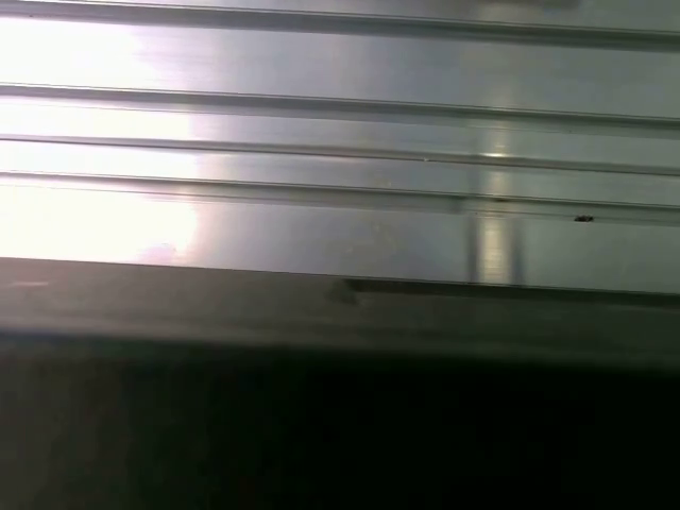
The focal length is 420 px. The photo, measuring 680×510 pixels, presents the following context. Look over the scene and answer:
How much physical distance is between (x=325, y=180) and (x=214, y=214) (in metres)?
0.06

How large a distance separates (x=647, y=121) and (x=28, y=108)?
289 millimetres

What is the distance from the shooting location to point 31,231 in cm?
19.7

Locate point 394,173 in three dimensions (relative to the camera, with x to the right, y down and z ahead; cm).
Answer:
(2.6, -4.0, 19.7)

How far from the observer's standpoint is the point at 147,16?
0.632 feet

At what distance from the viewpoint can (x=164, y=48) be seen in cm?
19.3

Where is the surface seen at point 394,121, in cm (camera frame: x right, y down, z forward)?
(2.6, -6.4, 19.6)

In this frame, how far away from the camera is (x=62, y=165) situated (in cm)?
19.7

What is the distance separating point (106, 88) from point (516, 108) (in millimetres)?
190

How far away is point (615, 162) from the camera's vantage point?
195 mm

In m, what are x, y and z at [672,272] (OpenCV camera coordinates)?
(0.158, 0.006, 0.198)

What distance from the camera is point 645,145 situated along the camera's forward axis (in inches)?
7.68

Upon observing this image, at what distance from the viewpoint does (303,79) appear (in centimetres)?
19.3

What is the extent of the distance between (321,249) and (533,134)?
11.2cm

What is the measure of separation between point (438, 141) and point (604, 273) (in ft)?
0.33

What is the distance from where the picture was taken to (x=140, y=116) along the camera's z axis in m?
0.20

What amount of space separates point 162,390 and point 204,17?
178 millimetres

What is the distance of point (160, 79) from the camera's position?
194 mm
